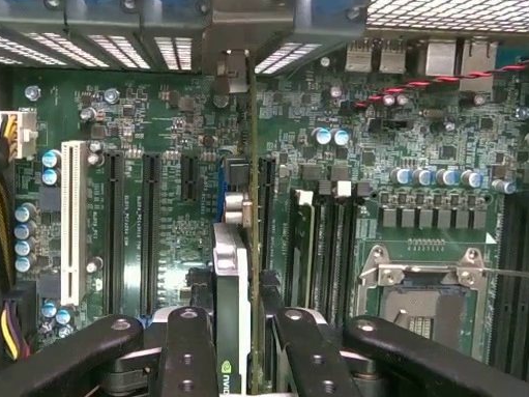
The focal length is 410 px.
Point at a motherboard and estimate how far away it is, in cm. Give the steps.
Pixel: (383, 190)
Edges: (16, 193), (502, 209)
Apparent size = sqrt((502 - 16)^2 + (209 - 193)^2) = 486 px
Real size: about 27.6 cm
Depth = focal length * real size / apparent size = 410 * 27.6 / 486 = 23.3 cm
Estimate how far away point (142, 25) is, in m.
0.113
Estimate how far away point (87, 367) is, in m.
0.086
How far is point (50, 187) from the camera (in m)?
0.217
